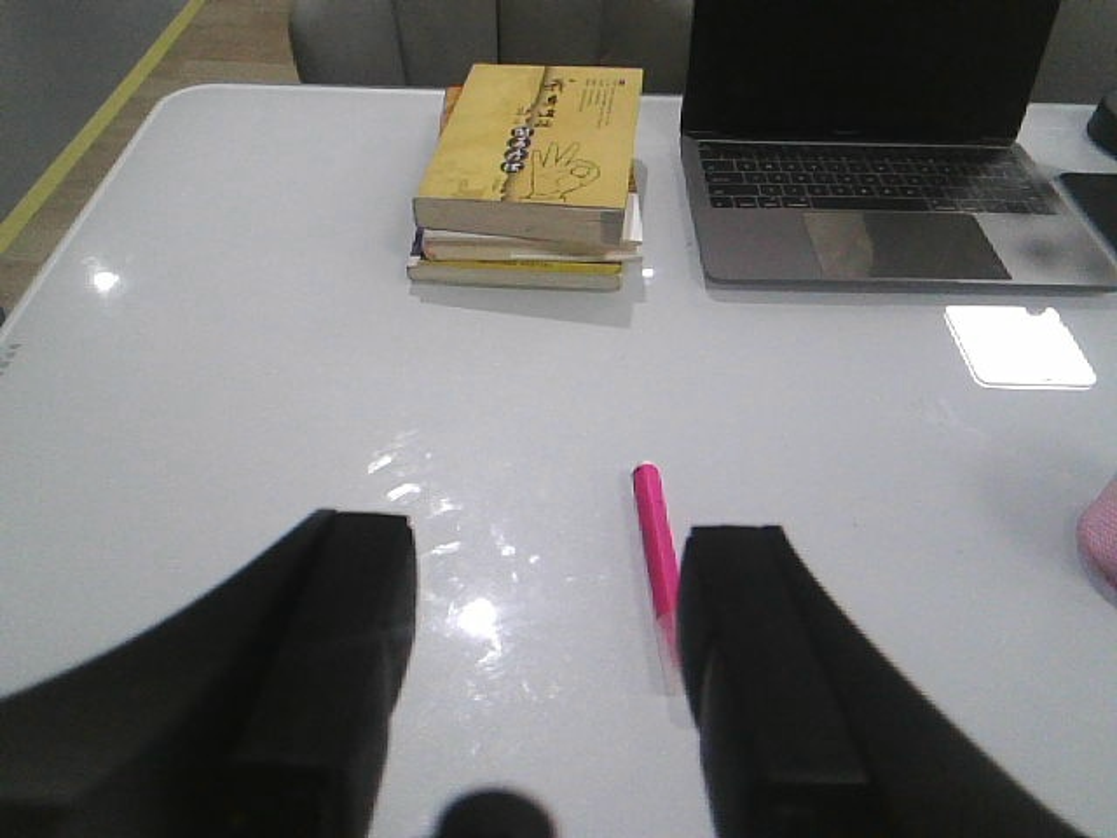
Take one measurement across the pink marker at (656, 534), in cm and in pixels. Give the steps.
True size: about 11.0 cm
Edge pixels: (645, 463), (678, 661)
Apparent size = sqrt((678 - 645)^2 + (661 - 463)^2) = 201 px
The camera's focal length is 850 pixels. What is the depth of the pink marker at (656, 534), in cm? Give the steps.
Distance = focal length * true size / apparent size = 850 * 11.0 / 201 = 46.5 cm
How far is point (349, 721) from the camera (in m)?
0.081
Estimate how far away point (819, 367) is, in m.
0.563
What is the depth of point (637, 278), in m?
0.626
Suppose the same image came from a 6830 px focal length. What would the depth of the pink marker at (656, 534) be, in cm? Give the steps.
Distance = focal length * true size / apparent size = 6830 * 11.0 / 201 = 373.8 cm
